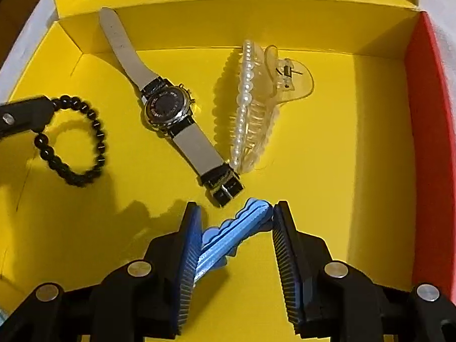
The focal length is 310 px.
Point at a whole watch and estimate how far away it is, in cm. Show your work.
Pixel: (167, 103)
Endpoints: (146, 121), (185, 88)
Apparent size = √((185 − 146)² + (121 − 88)²) = 51 px
Real size ≈ 3.8 cm
Depth = focal length × real size / apparent size = 310 × 3.8 / 51 = 23.1 cm
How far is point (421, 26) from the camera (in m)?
0.179
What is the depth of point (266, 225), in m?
0.121
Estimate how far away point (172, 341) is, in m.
0.159
